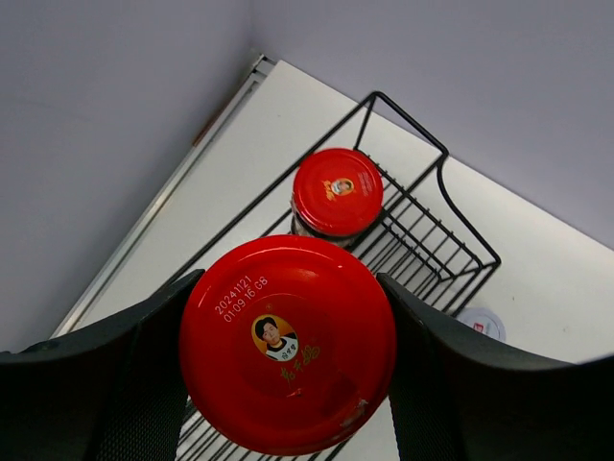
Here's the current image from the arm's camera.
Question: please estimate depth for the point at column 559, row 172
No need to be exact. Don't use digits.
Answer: four hundred eighty-four millimetres

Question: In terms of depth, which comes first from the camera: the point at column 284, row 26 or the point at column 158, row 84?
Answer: the point at column 158, row 84

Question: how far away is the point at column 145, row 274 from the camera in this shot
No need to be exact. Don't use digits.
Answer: five hundred twenty-four millimetres

